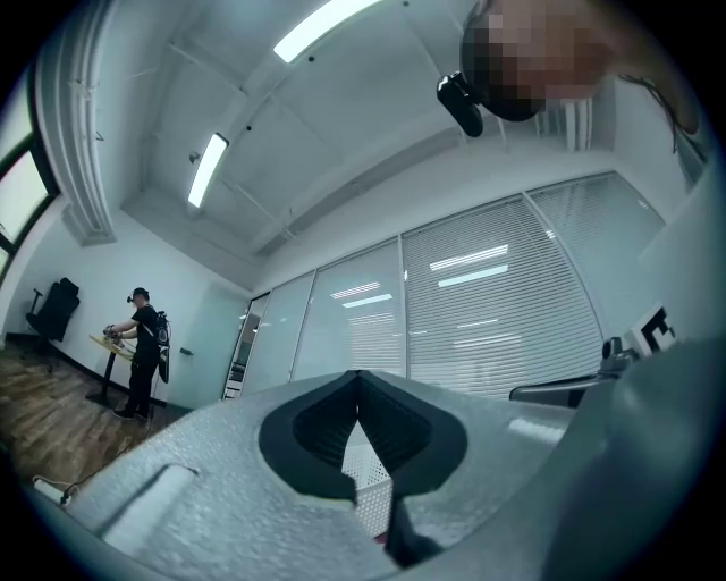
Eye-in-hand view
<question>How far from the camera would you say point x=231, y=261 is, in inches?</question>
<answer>About 116.8 in from the camera.</answer>
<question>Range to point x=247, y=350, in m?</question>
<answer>Depth: 2.812 m.</answer>
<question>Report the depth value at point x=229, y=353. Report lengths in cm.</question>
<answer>Looks like 255.2 cm.</answer>
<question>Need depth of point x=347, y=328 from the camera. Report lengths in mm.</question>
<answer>Its depth is about 1369 mm.</answer>
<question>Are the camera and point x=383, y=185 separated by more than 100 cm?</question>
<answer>Yep.</answer>
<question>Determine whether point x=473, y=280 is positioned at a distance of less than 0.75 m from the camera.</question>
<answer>Nope.</answer>
